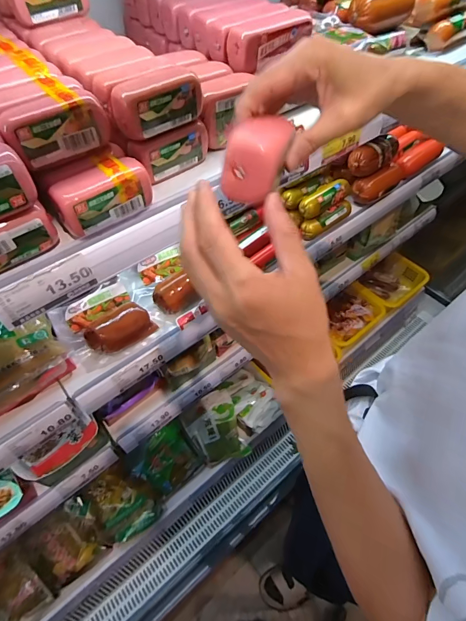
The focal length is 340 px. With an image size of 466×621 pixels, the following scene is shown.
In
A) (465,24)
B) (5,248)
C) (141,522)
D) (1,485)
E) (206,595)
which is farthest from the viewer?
(206,595)

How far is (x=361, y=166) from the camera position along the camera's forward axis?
2.359ft

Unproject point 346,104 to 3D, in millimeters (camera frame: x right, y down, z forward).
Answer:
(95, -173, 285)

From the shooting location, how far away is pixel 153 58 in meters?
0.410

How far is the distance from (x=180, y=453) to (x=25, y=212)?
2.532ft

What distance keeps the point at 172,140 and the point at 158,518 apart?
0.860 m

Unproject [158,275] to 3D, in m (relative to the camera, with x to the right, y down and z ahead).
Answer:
(-0.138, -0.065, 0.629)

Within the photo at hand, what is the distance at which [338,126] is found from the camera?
291 mm

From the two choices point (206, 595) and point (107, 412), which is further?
point (206, 595)

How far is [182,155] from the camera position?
0.422m

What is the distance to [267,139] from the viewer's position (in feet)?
0.869

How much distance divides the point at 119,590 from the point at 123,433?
48.5 cm

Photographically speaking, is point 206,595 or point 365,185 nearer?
point 365,185

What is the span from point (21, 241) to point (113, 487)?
0.750 m

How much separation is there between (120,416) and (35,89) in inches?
23.62

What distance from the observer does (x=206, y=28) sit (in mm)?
488

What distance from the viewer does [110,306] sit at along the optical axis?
590mm

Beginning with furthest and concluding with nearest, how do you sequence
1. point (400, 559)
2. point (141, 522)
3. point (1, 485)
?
point (141, 522) → point (1, 485) → point (400, 559)

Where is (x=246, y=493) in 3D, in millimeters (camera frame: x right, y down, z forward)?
(41, 555, 1030)

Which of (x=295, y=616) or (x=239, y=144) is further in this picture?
(x=295, y=616)

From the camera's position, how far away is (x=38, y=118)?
1.043ft

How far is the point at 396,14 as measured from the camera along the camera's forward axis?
0.600 m

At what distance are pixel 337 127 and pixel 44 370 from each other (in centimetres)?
47.0
